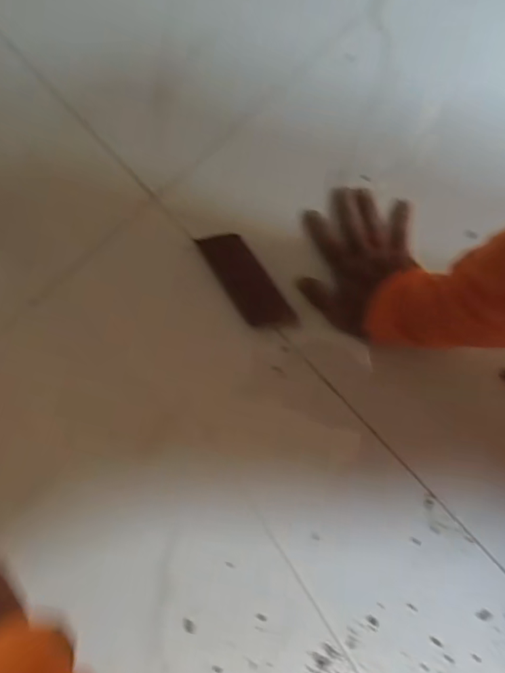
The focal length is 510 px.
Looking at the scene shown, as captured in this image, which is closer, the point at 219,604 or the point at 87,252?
the point at 219,604

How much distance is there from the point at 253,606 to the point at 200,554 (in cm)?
7.3

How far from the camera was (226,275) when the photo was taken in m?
0.548

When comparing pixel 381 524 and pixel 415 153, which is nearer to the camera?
pixel 381 524

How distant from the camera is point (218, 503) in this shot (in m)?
0.548

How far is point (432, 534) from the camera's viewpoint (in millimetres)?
534

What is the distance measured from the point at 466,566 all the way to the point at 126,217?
51.5 centimetres

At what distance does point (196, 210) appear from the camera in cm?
57.5

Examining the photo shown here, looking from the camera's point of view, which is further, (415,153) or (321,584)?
(415,153)

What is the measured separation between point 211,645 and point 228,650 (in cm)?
1.7

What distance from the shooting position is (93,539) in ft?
1.730

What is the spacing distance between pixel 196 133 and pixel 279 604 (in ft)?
1.724

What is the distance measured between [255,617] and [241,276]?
0.348 meters

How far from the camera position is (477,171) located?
601mm

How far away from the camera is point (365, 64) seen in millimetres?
612

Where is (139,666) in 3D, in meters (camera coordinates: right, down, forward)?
(-0.115, 0.330, 0.522)

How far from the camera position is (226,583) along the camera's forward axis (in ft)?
1.737

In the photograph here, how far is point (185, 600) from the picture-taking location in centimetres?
52.9

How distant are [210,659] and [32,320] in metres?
0.409

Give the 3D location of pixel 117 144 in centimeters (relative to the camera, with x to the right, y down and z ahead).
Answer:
(-16.8, -23.8, 62.2)

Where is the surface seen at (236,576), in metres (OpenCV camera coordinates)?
(-0.018, 0.243, 0.530)
